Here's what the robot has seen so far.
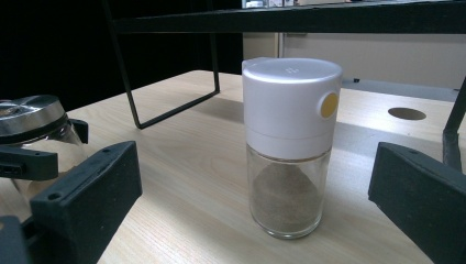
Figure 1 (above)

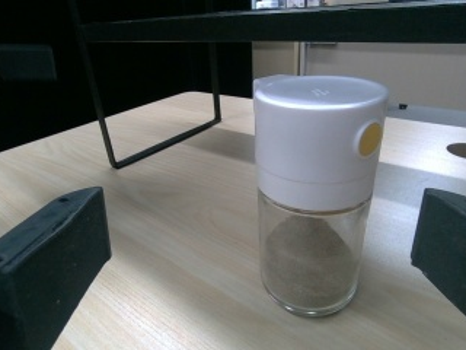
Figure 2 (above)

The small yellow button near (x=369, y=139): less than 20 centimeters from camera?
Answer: Yes
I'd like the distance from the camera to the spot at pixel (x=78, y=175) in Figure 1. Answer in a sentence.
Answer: It's 6.7 centimeters away.
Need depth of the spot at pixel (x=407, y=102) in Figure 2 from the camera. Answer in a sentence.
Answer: Its depth is about 152.3 centimeters.
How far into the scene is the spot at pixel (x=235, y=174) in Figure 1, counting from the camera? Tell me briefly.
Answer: About 26.5 centimeters from the camera.
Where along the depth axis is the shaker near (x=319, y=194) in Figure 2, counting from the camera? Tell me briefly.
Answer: About 14.0 centimeters from the camera.
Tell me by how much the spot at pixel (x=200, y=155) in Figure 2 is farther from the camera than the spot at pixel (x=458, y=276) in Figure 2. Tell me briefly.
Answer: Roughly 32.4 centimeters farther from the camera.
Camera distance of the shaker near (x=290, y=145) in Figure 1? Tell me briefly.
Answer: About 14.0 centimeters.
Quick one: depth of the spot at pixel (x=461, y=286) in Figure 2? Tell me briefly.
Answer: Roughly 7.7 centimeters.
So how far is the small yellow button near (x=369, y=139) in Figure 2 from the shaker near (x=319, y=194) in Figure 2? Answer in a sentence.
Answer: It's about 3.1 centimeters.
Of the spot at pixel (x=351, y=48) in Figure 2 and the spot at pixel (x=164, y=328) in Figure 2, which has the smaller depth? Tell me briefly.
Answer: Going with the spot at pixel (x=164, y=328) in Figure 2.
